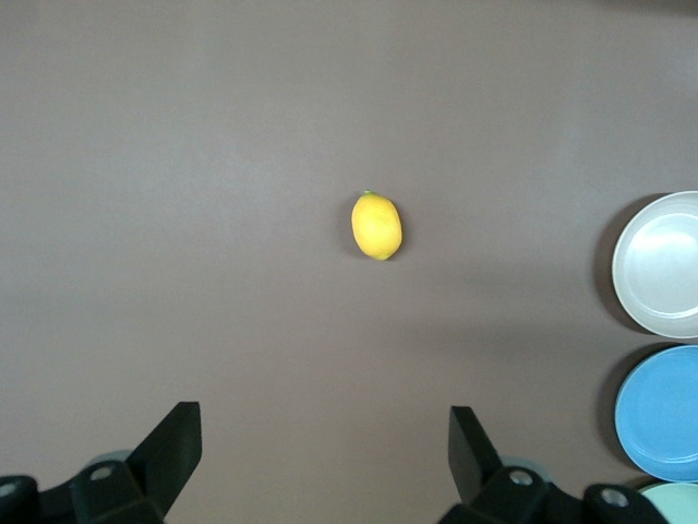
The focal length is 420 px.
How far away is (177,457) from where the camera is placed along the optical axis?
5.08 inches

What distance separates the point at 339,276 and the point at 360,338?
9.4 centimetres

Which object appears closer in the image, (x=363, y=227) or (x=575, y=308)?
(x=363, y=227)

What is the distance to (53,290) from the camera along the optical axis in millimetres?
609

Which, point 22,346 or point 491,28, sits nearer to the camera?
point 491,28

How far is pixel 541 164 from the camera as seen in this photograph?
0.575m

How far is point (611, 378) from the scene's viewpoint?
0.601 m

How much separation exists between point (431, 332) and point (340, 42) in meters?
0.418

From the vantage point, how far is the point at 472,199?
582 mm

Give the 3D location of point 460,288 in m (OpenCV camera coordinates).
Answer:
(0.152, 0.031, 0.595)

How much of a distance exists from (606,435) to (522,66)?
535 millimetres

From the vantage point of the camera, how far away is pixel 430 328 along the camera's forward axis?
60.1 cm

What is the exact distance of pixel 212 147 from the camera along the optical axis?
58.4 cm

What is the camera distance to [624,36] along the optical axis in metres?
0.557

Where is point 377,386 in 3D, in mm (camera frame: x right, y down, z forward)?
(37, 174, 611)

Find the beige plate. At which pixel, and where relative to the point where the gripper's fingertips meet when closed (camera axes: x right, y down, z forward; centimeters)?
[659, 262], offset (43.1, -6.8, 41.1)

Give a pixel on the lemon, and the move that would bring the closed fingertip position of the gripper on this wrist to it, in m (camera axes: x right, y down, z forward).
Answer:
(376,227), offset (0.041, -0.111, 0.367)

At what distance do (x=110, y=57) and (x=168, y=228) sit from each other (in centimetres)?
24.6

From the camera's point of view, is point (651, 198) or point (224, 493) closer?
point (651, 198)
